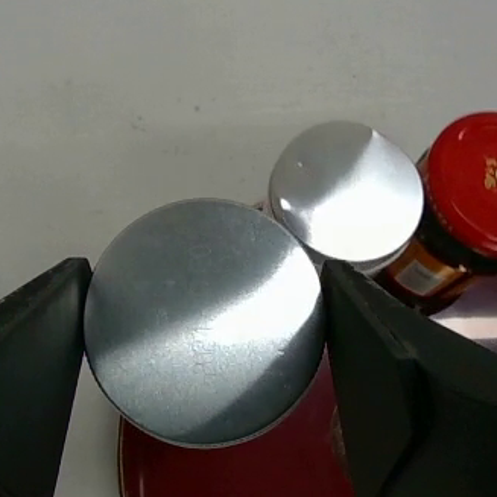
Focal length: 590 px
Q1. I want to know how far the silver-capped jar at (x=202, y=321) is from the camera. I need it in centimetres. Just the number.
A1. 13.7

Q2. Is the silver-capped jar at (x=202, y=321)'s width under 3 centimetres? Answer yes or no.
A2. no

